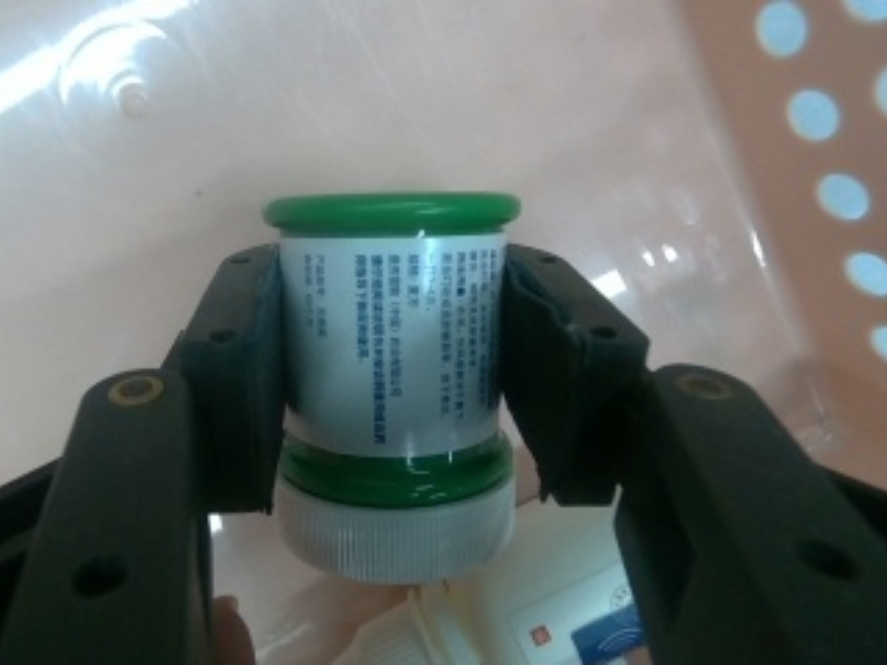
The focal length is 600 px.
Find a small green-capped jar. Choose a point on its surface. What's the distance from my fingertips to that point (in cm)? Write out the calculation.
Where the fingertips would meet: pixel (384, 306), depth ≈ 10.8 cm
Small green-capped jar: pixel (394, 461), depth ≈ 8.7 cm
Forward = object depth - fingertip depth = 8.7 - 10.8 = -2.1 cm
Right of the fingertips ≈ 0.1 cm
Down from the fingertips ≈ 2.3 cm
Distance = √(forward² + right² + down²) = √((-2.1)² + 0.1² + 2.3²) = 3.1 cm
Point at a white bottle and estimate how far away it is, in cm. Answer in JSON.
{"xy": [539, 610], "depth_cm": 10.0}
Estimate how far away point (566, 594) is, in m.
0.100
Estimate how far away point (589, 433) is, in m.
0.074
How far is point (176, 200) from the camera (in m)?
0.112
